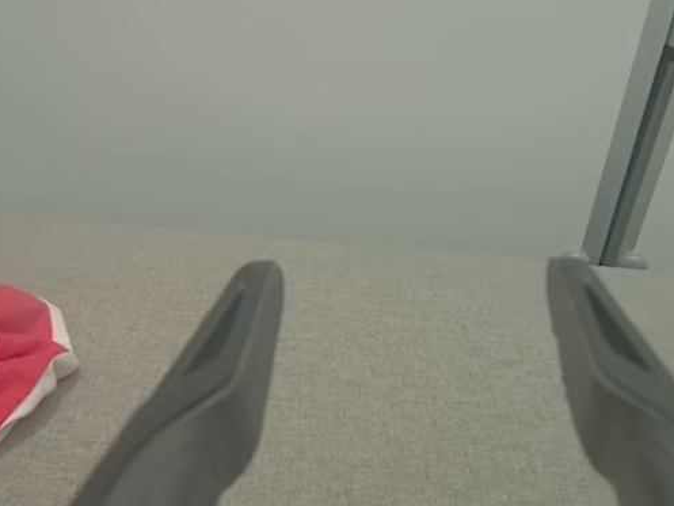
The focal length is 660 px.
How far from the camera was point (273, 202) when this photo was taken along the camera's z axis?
732mm

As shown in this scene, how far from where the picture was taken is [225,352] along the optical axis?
0.278ft

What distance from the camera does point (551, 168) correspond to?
708 millimetres

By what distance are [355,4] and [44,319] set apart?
43.9 cm

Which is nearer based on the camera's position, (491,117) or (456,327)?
(456,327)

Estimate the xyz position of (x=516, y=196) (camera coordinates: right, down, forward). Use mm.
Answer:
(201, -63, 725)

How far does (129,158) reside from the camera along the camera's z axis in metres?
0.711

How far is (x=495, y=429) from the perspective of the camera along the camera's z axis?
28.4 cm

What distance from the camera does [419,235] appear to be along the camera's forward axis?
0.746m

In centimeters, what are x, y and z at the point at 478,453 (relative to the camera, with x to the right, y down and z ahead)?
(5.8, 8.3, 27.0)

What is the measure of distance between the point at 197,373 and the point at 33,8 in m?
0.663

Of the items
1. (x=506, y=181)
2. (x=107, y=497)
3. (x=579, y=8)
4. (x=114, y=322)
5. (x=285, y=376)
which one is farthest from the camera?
(x=506, y=181)

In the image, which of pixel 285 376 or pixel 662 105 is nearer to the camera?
pixel 285 376

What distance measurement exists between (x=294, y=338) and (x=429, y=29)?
1.369 feet

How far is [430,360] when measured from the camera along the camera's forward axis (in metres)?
0.326

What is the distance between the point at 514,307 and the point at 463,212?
1.185ft

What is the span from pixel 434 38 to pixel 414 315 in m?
0.377

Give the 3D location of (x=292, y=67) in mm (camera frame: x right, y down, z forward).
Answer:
(-42, -183, 664)

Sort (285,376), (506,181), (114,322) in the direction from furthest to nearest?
(506,181) > (114,322) > (285,376)

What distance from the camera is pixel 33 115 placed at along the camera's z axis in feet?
2.269

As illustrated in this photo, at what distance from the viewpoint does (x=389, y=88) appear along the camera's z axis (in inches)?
26.44

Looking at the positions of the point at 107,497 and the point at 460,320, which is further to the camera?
the point at 460,320

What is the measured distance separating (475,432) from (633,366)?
0.702ft
